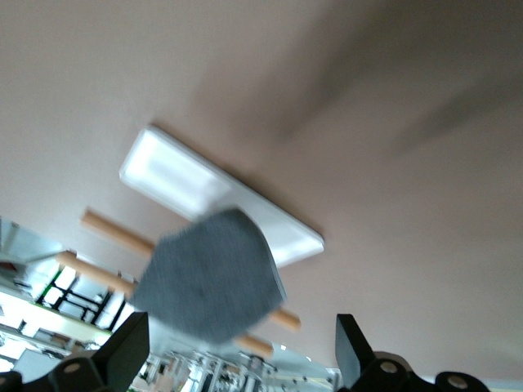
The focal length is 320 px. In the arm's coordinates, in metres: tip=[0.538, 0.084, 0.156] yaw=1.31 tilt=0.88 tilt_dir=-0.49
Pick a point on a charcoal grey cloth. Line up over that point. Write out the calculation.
Charcoal grey cloth: pixel (209, 282)
Spot straight below the gripper: (300, 121)
Offset right in the image ≈ -0.056 m
Offset up in the image ≈ -0.106 m
Image right, in the arm's axes = (cos(yaw), sin(yaw)) = (cos(1.31), sin(1.31)) = (0.258, 0.966)
Image up, in the arm's axes = (-sin(yaw), cos(yaw)) = (-0.966, 0.258)
Move = offset right × image right + offset up × image up = -0.056 × (0.258, 0.966) + (-0.106) × (-0.966, 0.258) = (0.088, -0.081) m
New position = tip + move = (0.538, 0.084) + (0.088, -0.081) = (0.626, 0.003) m
Distance to move = √(0.088² + (-0.081)²) = 0.120 m
Lined up already (within 0.02 m)? 0.120 ≥ 0.02, so no
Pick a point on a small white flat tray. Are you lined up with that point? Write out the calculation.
Small white flat tray: pixel (222, 196)
Spot straight below the gripper: (300, 121)
Offset right in the image ≈ -0.080 m
Offset up in the image ≈ -0.116 m
Image right, in the arm's axes = (cos(yaw), sin(yaw)) = (cos(1.31), sin(1.31)) = (0.258, 0.966)
Image up, in the arm's axes = (-sin(yaw), cos(yaw)) = (-0.966, 0.258)
Move = offset right × image right + offset up × image up = -0.080 × (0.258, 0.966) + (-0.116) × (-0.966, 0.258) = (0.091, -0.107) m
New position = tip + move = (0.538, 0.084) + (0.091, -0.107) = (0.629, -0.023) m
Distance to move = √(0.091² + (-0.107)²) = 0.140 m
Lined up (within 0.02 m)? 0.140 ≥ 0.02, so no
